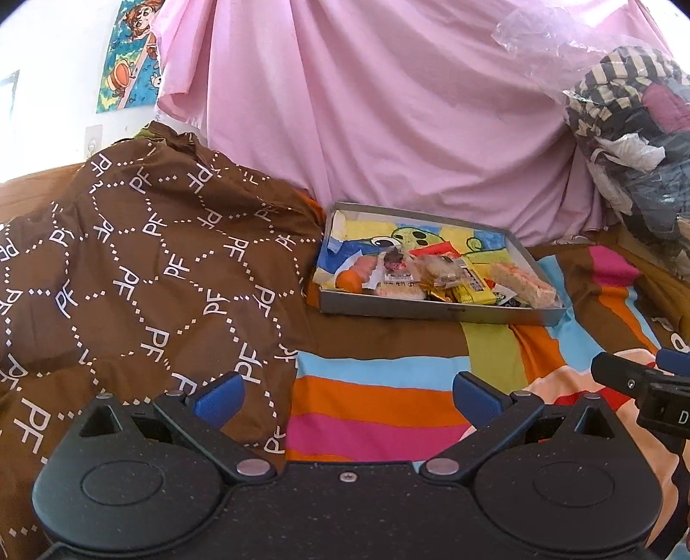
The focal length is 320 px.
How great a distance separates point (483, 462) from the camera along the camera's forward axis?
6.2cm

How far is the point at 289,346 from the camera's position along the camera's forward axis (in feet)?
1.117

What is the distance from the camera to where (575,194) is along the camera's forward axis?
1.830ft

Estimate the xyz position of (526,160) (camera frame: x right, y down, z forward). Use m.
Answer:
(0.349, -0.270, 0.523)

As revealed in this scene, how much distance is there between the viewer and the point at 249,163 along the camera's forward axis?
518mm

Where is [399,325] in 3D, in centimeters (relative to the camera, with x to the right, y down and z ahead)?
(6.0, 3.4, 38.2)

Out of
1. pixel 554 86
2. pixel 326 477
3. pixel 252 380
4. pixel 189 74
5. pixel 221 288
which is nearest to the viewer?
pixel 326 477

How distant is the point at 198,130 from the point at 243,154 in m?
0.131

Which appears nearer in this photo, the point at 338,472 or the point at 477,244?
the point at 338,472

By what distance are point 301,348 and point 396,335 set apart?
0.364 ft

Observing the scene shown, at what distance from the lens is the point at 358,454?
259 millimetres

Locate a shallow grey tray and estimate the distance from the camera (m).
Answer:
[388, 311], 0.383 m

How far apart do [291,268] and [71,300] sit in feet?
0.828

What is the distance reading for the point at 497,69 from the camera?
47.1 cm

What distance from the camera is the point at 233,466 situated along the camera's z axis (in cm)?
6.0

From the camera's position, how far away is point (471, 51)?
46.3cm

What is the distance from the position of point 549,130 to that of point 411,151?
31.5 centimetres

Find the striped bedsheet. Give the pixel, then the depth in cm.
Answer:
[380, 401], 29.9 cm

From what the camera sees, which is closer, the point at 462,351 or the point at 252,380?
the point at 252,380
